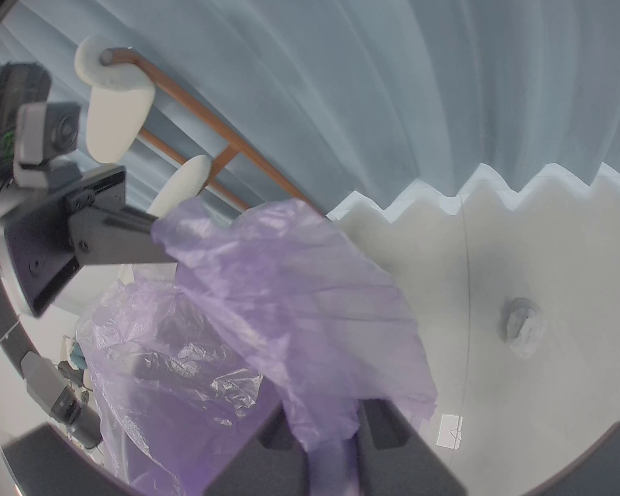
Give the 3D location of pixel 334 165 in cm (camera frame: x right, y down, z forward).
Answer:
(6.6, -23.2, 56.4)

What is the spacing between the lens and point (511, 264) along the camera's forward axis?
0.314 meters

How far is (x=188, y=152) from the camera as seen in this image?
24.27 inches

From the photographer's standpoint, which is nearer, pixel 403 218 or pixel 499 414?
pixel 499 414

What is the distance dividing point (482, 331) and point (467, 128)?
0.406m

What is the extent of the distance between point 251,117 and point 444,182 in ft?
1.565

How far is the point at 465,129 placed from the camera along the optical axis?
1.016ft

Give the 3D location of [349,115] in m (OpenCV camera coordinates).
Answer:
(0.068, -0.252, 0.354)

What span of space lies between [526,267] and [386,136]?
0.410m

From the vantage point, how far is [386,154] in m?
0.434

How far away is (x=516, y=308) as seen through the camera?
0.884ft

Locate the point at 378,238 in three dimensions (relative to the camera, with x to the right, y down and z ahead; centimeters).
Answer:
(18.8, -2.8, 55.8)

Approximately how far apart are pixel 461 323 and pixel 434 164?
368 mm

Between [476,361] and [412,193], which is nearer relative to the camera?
[476,361]

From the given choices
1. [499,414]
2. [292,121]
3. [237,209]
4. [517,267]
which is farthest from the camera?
[237,209]

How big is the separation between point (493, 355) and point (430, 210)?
378 millimetres

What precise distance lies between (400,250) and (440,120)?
0.314 meters

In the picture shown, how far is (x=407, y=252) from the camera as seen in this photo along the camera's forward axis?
485 millimetres

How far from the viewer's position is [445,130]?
0.318 metres

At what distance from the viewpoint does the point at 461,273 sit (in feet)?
1.257

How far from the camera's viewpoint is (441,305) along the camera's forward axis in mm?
378

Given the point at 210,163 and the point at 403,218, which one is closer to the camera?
the point at 210,163

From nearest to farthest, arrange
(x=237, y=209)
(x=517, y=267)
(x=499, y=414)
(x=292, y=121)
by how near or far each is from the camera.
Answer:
(x=499, y=414)
(x=517, y=267)
(x=292, y=121)
(x=237, y=209)
